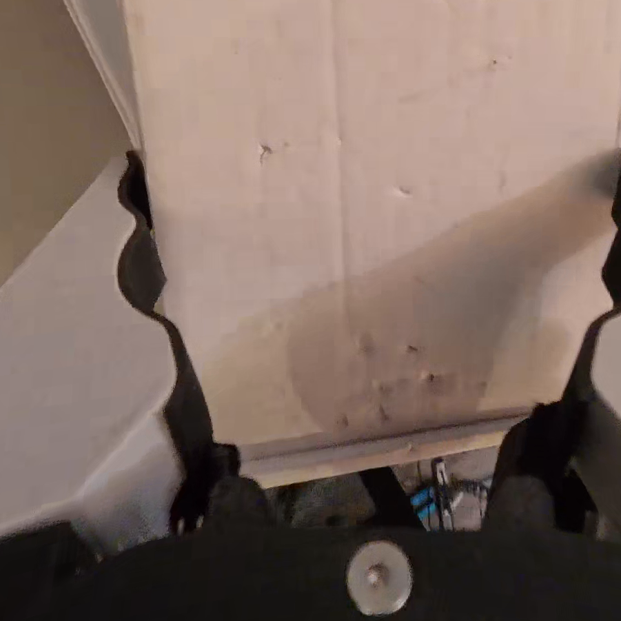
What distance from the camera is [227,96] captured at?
10.3 centimetres

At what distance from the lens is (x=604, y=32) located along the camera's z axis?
3.99 inches

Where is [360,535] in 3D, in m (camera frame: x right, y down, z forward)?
(0.006, 0.020, 0.059)

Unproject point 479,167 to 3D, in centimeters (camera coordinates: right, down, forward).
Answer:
(3.7, -3.2, 11.3)

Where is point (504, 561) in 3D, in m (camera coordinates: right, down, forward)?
(0.018, 0.022, 0.055)

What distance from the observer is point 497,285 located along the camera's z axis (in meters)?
0.127

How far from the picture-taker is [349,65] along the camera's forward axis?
10.1 cm

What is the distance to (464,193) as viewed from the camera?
11.5 centimetres

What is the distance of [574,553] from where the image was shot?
54mm

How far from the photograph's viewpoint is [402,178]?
0.113m

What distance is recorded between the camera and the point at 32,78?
24.1 cm

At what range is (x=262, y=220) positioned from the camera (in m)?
0.115
